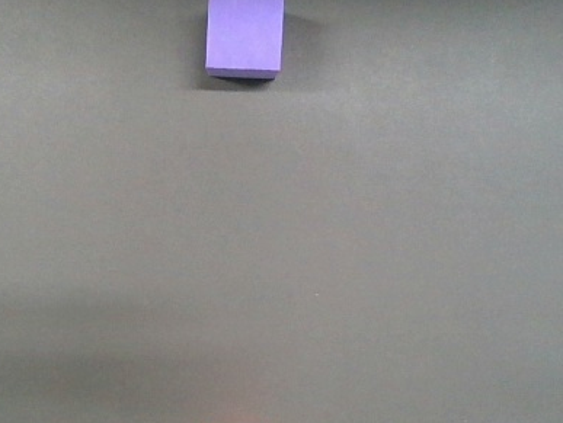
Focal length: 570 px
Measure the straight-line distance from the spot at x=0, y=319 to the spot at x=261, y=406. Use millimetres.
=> 277 mm.
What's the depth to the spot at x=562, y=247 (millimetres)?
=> 562 mm.
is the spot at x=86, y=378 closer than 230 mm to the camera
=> No.
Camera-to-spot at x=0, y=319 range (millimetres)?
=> 530 mm.
